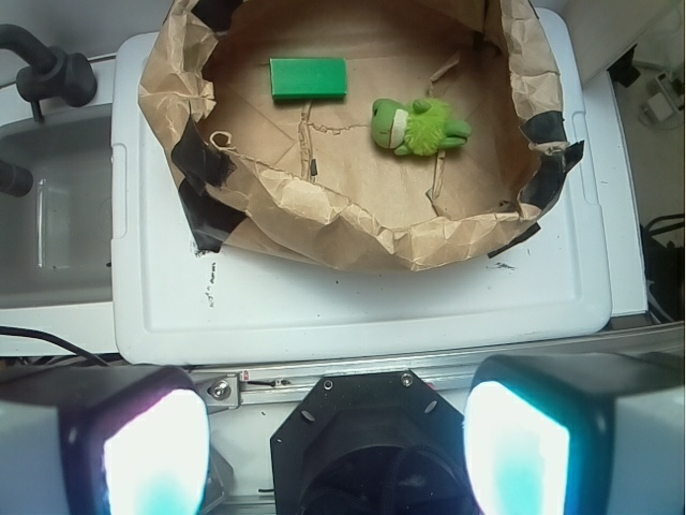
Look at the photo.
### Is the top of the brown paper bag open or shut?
Open

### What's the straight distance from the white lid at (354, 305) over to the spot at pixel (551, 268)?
around 18.5 centimeters

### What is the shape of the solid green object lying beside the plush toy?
A rectangular block

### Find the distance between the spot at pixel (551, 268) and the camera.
around 31.6 centimeters

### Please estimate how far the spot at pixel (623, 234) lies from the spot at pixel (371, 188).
around 25.1 centimeters

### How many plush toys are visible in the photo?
There is one plush toy.

